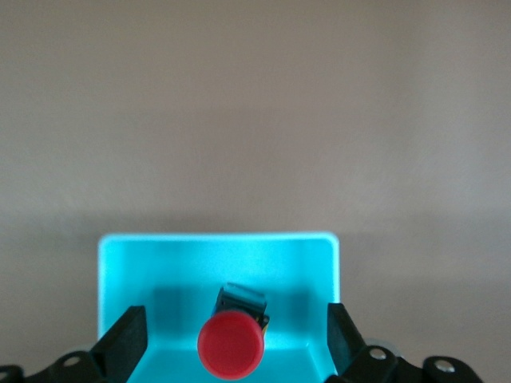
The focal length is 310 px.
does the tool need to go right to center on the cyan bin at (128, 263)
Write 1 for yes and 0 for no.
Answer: 0
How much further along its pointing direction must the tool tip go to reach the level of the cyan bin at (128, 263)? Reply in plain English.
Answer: Moving straight along its axis, the tool tip reaches the level of the cyan bin at (128, 263) after 4.9 cm.
